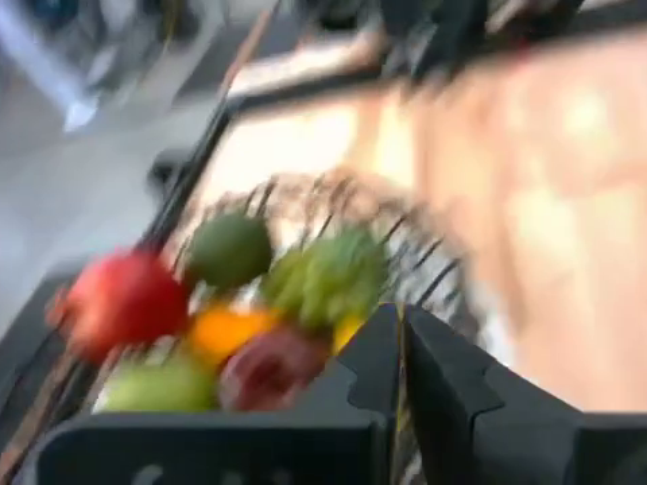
The z-distance from the camera to the spot at (131,90) is 356.0 centimetres.
Taking depth into account, the spot at (161,379) and the spot at (547,229) are 31.8 centimetres apart.
Measured from the camera, the spot at (64,263) is 229.6 centimetres away.
Comparing the spot at (161,379) with the spot at (169,77), the nearer to the camera is the spot at (161,379).
